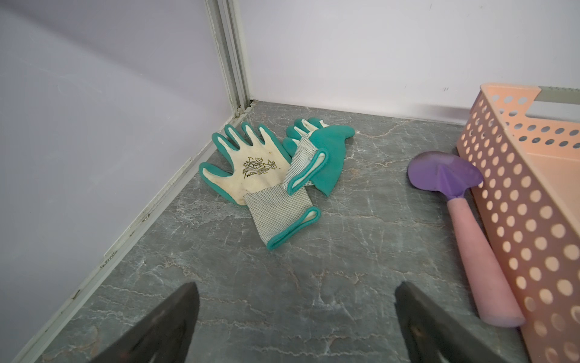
[request] After a 8 cm push forward along its pointing axis, is the end effector still shy of the pink handle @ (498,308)?
[reply] no
[request] Check whether the pink handle lies right of the TCP.
[reply] yes
[request] Homework: given the wrist camera view, must the robot's hand move up or down to point directly at the pink handle?
[reply] down
